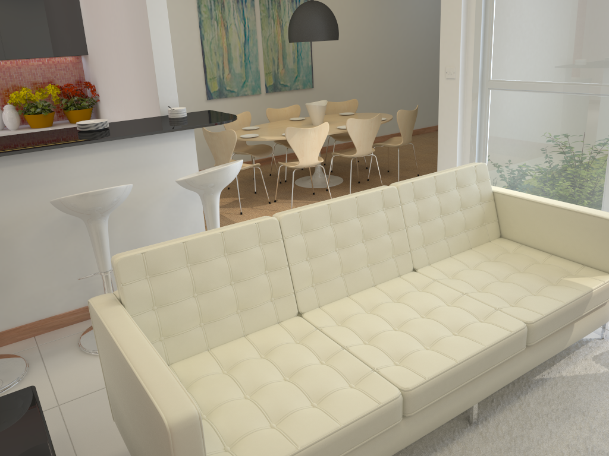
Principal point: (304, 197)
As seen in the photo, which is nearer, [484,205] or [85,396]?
[85,396]

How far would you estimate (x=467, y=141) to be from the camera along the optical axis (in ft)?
17.4

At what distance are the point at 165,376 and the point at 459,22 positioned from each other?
4408 millimetres

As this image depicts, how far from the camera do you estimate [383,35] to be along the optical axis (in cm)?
846

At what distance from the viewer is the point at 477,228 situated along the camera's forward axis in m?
3.28

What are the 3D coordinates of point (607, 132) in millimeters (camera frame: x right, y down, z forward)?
(2416, -518, 4198)

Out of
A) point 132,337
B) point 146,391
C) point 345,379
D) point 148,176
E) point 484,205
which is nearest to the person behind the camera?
point 146,391

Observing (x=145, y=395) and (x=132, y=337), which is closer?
(x=145, y=395)

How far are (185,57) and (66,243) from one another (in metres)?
3.94

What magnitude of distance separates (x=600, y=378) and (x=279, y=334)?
167 centimetres

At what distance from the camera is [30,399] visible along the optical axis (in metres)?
2.10

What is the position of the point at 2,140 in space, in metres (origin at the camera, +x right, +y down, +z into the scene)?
(-1.96, -0.37, 3.41)

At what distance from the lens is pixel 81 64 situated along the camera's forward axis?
19.9ft

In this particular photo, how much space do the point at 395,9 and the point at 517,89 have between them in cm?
427

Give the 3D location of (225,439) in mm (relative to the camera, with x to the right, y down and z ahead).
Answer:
(-275, 839, 1822)

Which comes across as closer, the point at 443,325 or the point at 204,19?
the point at 443,325

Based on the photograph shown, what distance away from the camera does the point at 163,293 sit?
2.23m

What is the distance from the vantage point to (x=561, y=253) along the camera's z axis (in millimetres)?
3071

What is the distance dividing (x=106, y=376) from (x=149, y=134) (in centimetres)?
169

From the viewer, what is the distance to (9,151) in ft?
9.93

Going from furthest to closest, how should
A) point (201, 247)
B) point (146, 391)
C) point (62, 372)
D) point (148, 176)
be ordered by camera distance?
1. point (148, 176)
2. point (62, 372)
3. point (201, 247)
4. point (146, 391)

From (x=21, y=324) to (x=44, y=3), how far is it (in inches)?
142

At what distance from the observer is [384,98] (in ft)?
28.7
